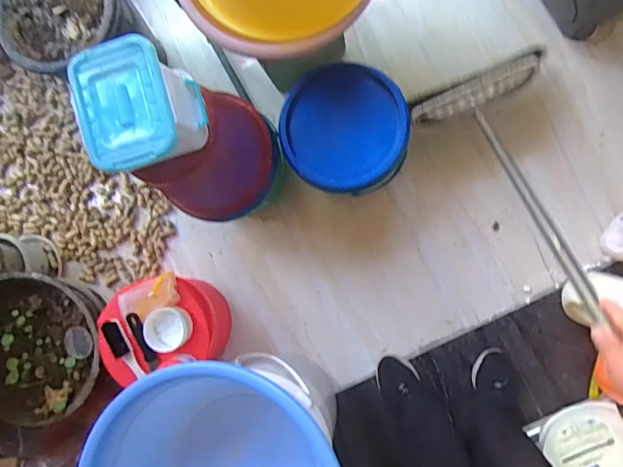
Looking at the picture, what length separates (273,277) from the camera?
118.7cm

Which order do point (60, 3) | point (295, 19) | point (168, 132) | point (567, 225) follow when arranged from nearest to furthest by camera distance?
point (168, 132)
point (295, 19)
point (60, 3)
point (567, 225)

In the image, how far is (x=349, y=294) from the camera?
3.786ft

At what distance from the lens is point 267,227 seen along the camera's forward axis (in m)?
1.179

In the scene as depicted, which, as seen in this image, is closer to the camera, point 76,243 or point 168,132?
point 168,132

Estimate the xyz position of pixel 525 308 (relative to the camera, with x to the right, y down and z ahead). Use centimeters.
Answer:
(50.7, 17.9, 109.6)

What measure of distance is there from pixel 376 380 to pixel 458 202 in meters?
0.476

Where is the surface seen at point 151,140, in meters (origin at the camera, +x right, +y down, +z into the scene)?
(-0.221, -0.129, 0.637)

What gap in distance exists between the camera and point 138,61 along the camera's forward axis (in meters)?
0.630

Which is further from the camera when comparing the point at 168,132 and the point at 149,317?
the point at 149,317

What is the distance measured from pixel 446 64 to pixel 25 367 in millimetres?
1232

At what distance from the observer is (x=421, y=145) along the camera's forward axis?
1.111m

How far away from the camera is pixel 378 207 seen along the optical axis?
3.741 feet

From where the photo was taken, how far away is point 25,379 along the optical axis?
1.075 meters

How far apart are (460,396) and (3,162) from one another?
134.1cm

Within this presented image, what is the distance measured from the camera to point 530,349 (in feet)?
3.578

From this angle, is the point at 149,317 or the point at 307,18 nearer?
the point at 307,18

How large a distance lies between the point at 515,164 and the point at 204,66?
2.694 ft

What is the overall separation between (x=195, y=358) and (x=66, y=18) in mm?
736

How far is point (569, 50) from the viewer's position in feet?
3.512

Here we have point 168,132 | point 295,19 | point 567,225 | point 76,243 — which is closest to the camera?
point 168,132

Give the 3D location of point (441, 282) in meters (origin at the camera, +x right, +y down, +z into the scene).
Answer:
(0.316, 0.119, 1.126)

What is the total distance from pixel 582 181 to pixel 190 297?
938mm
